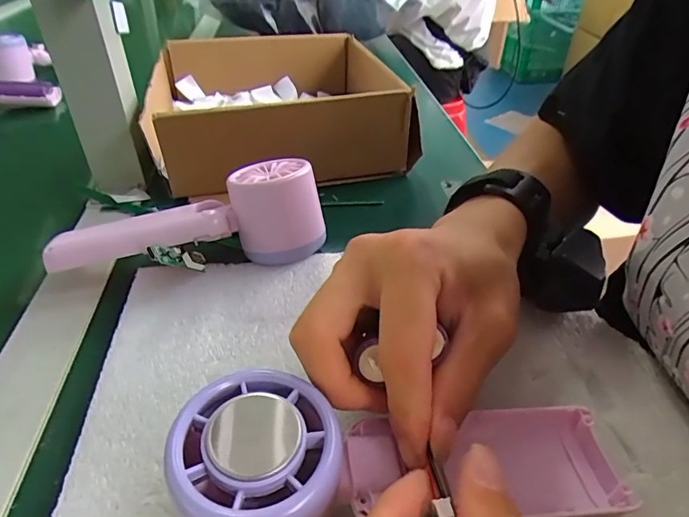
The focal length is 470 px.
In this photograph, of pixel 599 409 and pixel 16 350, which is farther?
pixel 16 350

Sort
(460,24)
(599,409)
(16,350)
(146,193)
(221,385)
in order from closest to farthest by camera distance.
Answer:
(221,385), (599,409), (16,350), (146,193), (460,24)

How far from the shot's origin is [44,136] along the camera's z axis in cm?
59.5

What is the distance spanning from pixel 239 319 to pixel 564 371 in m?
0.175

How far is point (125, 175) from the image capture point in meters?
0.388

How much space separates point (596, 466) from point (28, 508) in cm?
23.6

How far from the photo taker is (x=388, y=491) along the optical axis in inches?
5.66

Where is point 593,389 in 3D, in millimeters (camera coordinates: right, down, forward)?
(123, 64, 233)

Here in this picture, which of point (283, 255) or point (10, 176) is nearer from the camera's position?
point (283, 255)

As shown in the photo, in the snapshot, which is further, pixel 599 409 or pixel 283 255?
pixel 283 255

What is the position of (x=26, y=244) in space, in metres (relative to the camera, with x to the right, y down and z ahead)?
(-0.501, -0.022, 0.746)

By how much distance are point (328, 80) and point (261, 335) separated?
39.6cm

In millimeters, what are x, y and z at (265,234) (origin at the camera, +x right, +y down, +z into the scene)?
(-50, -15, 296)

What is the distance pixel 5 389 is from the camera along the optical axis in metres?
0.239

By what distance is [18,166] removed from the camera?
0.617 m

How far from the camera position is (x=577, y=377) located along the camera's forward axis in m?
0.238

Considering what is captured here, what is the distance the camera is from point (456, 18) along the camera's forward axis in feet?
4.133

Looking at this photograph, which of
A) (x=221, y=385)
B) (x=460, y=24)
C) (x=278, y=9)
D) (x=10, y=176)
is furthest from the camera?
(x=460, y=24)

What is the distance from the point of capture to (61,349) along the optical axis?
261mm

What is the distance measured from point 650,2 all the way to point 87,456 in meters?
0.341

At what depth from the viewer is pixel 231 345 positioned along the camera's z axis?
254 millimetres

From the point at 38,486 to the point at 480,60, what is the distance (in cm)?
149.1

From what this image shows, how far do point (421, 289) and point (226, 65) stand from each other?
44.4cm
